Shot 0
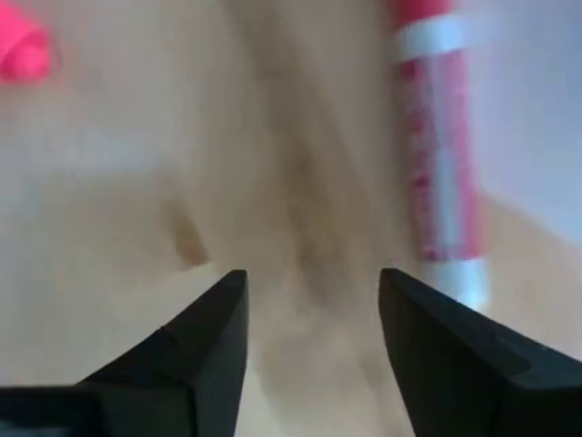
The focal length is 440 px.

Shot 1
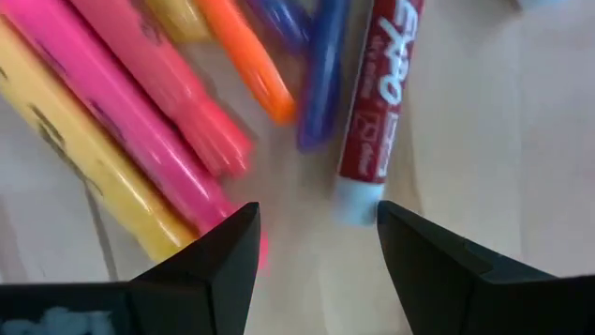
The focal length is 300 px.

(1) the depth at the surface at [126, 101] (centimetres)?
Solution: 9.9cm.
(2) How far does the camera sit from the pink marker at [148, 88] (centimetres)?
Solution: 9.9cm.
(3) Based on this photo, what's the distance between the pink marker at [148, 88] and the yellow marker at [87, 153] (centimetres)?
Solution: 3.0cm.
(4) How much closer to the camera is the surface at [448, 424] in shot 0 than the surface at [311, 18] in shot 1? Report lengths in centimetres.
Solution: 3.1cm.
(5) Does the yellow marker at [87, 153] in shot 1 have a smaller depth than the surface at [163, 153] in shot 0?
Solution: Yes.
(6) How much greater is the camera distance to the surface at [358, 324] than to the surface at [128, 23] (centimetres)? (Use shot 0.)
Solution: 3.0cm.
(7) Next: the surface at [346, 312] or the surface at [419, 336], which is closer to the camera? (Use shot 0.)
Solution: The surface at [419, 336].
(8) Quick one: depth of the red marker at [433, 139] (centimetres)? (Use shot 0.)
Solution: 14.0cm.
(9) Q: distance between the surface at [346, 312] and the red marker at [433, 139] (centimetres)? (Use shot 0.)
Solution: 6.4cm.
